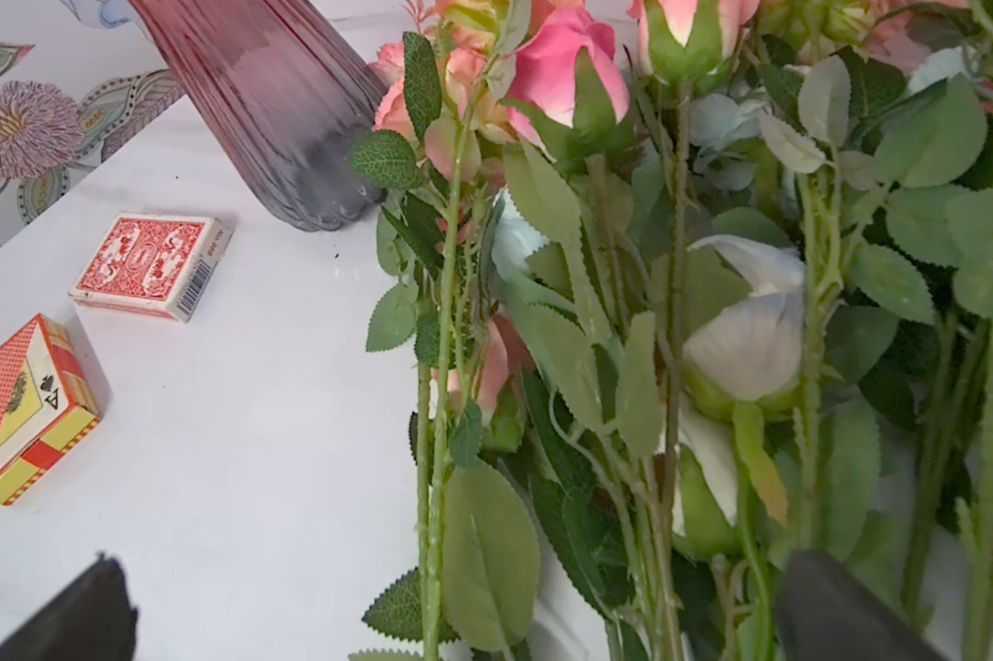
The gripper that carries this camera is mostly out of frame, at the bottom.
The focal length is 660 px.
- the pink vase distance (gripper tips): 11.4 inches
